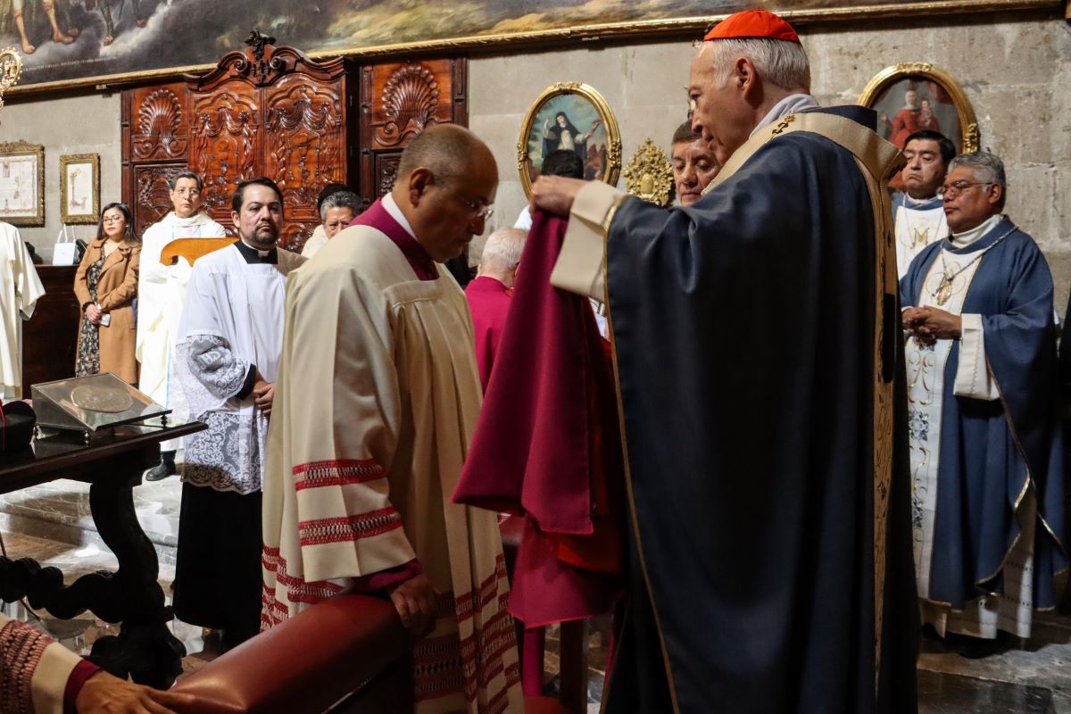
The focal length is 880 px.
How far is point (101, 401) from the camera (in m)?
3.281
